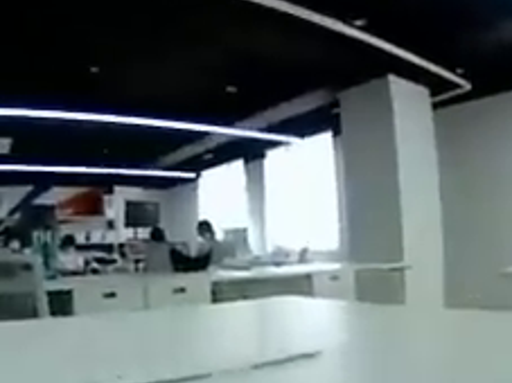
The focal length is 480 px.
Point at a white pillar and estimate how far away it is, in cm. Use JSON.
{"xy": [386, 120], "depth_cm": 451.9}
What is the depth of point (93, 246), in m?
6.112
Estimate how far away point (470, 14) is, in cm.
338.0
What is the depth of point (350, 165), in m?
4.944
